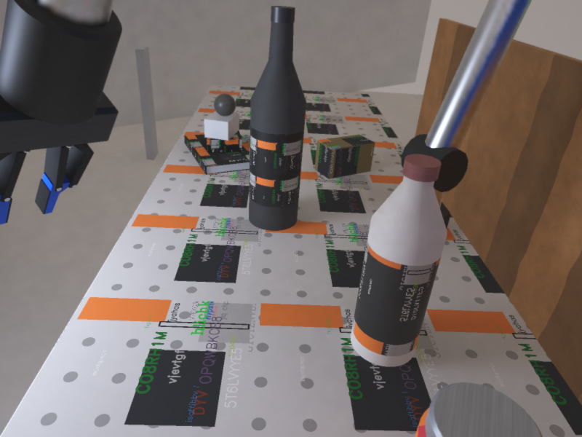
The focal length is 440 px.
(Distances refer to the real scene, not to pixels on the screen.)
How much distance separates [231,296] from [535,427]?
35.4 cm

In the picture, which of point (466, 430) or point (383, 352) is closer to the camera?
point (466, 430)

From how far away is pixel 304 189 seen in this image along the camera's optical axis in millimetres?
792

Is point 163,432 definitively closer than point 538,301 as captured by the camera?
Yes

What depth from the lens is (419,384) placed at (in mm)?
429

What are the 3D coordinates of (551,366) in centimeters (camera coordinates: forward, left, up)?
(46.0, -27.1, -15.4)

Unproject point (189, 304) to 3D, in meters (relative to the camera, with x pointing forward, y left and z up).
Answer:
(0.508, 0.117, -0.099)

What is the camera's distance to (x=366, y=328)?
43.7cm

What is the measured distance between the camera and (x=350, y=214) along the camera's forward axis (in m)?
0.722

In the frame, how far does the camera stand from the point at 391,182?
84.4 cm

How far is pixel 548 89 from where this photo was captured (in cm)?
79.6

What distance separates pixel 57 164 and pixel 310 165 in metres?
0.559

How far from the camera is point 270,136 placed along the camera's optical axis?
590 mm

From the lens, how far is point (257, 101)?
1.904 ft

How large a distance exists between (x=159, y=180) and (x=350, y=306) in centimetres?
44.0

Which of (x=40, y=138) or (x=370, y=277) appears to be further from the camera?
(x=370, y=277)

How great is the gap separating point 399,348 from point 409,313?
4.5 centimetres
